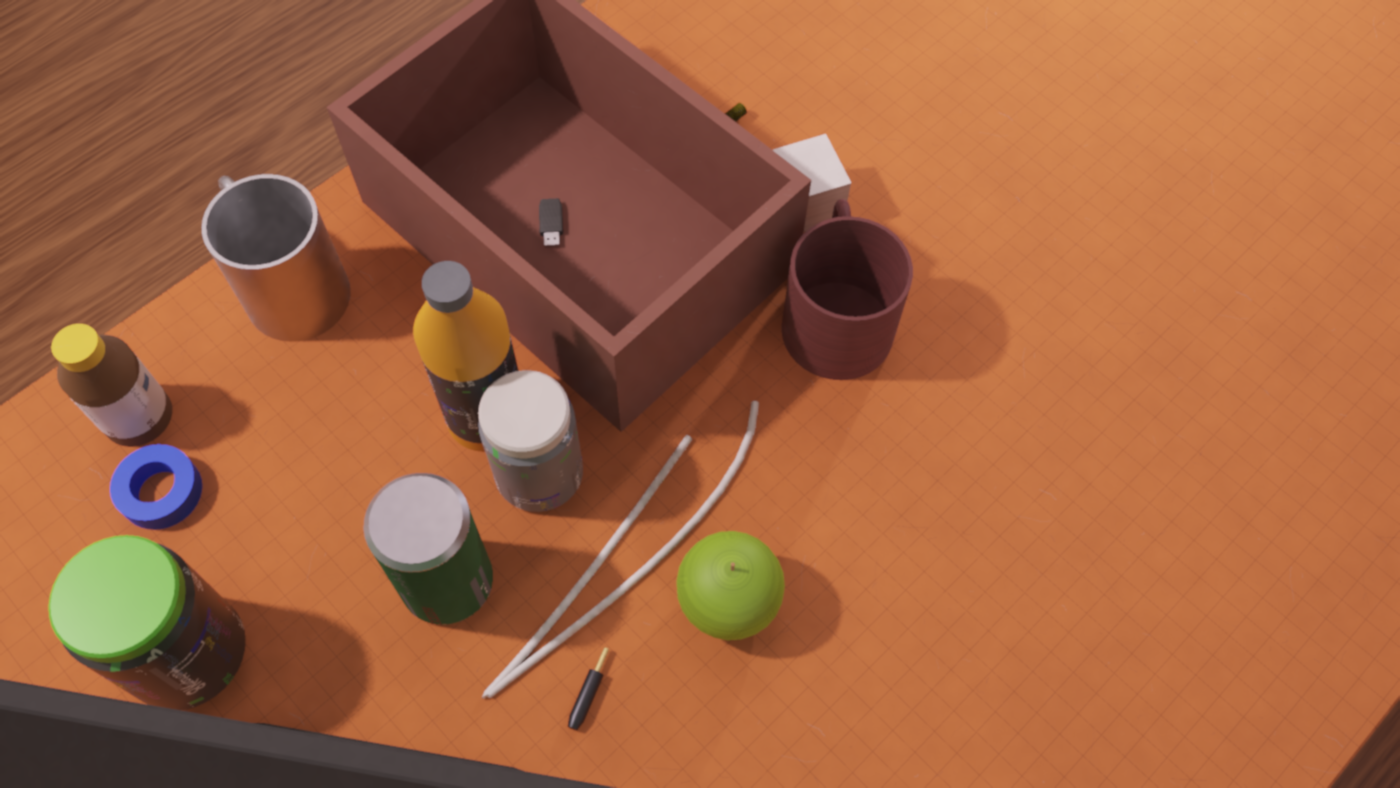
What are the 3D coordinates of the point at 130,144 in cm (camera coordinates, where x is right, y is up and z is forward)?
(-91.3, 40.0, 205.4)

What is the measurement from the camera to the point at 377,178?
972 mm

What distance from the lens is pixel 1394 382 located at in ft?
3.25

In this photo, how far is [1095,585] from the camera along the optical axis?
2.994ft

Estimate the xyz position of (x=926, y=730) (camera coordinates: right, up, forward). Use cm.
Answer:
(15.3, -22.7, 86.5)

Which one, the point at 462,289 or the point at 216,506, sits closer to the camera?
the point at 462,289

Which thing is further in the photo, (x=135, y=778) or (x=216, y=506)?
(x=216, y=506)

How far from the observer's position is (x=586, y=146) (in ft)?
3.53

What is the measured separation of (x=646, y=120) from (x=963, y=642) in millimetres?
469

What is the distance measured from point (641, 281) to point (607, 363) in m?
0.16

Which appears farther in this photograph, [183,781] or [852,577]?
[852,577]

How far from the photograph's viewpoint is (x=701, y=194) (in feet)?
3.40

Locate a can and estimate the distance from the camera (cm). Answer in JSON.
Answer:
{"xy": [429, 547], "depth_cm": 78.9}

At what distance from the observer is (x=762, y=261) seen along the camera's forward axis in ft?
3.13

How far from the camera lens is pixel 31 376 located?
1865 millimetres

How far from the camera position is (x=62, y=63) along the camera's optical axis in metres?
2.13

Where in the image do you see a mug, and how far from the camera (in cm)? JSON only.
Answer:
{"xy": [268, 235], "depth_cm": 99.1}

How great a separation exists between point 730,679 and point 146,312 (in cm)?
53.6

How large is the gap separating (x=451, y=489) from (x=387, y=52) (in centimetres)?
152.7
